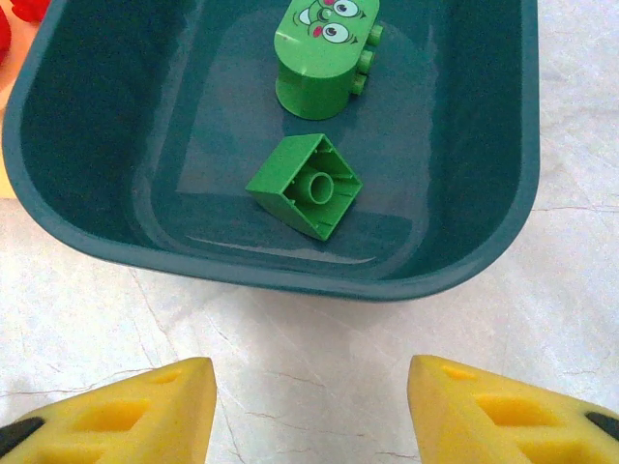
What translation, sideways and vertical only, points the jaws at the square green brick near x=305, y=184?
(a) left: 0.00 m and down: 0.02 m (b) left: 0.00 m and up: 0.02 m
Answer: b
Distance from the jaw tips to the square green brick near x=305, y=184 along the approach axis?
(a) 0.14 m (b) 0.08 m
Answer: b
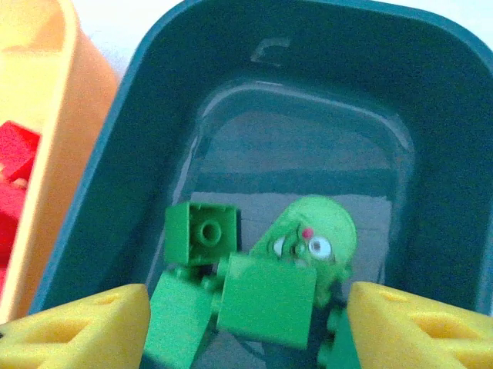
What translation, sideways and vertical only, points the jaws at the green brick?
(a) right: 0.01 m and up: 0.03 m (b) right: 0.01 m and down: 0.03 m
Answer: b
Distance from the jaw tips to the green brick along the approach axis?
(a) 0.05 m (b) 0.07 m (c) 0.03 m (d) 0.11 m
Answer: c
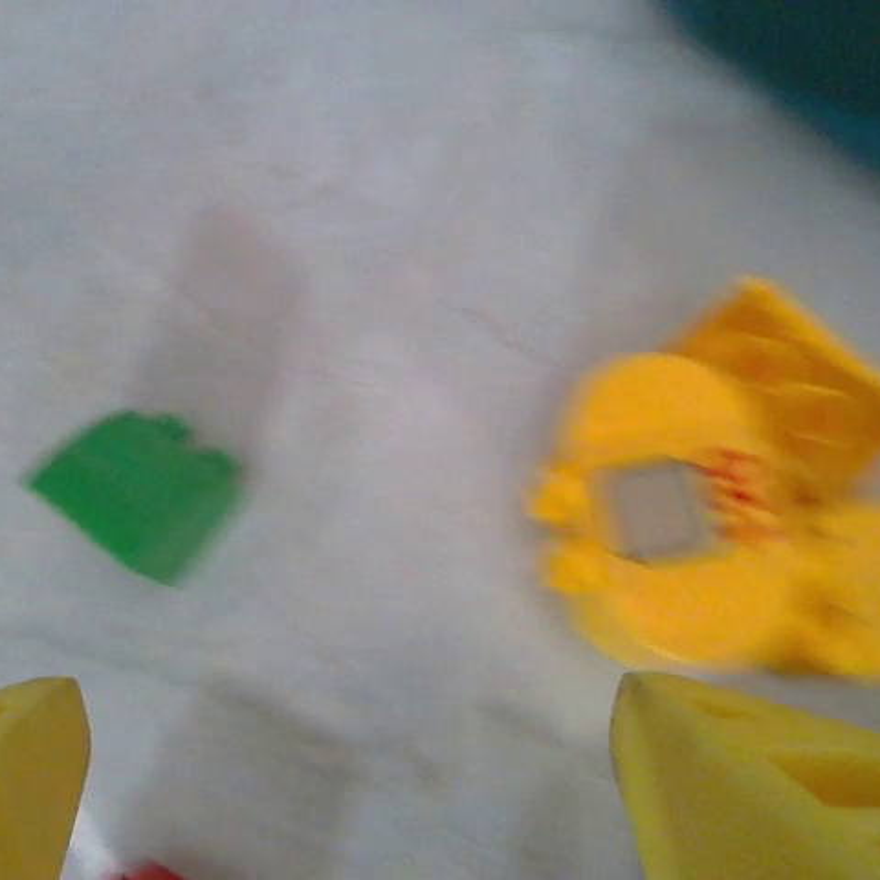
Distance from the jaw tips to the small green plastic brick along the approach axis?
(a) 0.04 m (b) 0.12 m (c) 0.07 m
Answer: c
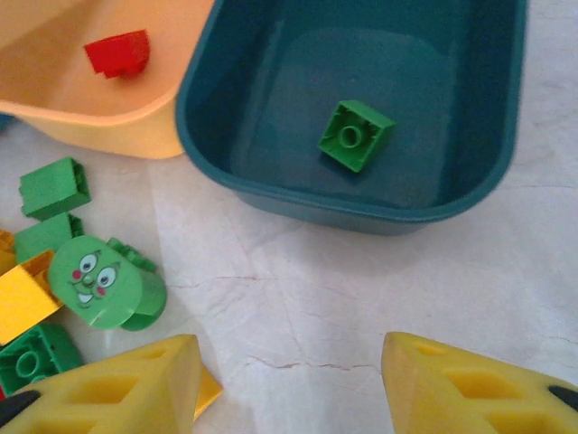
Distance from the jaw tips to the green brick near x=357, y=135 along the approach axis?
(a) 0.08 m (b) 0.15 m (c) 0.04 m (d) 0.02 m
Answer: b
